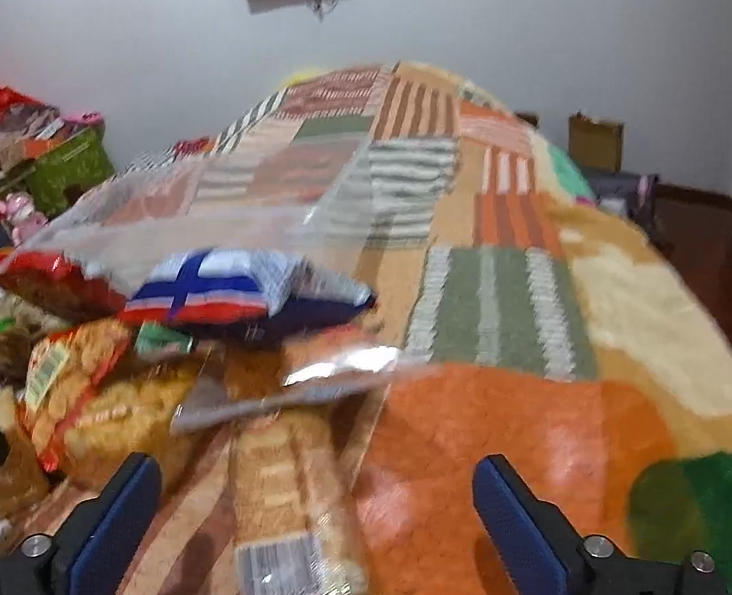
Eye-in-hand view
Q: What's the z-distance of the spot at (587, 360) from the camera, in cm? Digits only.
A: 18.4
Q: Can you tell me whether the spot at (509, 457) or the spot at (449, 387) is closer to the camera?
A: spot at (509, 457)
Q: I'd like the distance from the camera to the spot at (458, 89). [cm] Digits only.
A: 72.4
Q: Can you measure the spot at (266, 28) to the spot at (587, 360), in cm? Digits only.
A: 163.2
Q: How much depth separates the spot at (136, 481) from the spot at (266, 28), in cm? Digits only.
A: 124.7
